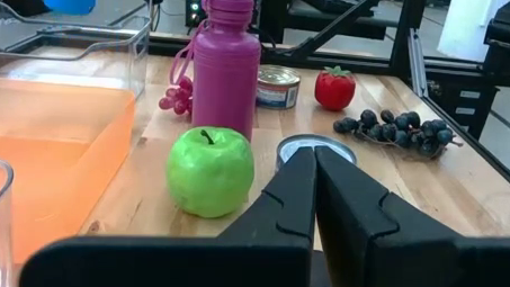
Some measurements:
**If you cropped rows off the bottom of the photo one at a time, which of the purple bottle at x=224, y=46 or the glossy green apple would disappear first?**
The glossy green apple

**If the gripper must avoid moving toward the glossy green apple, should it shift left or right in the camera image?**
Right

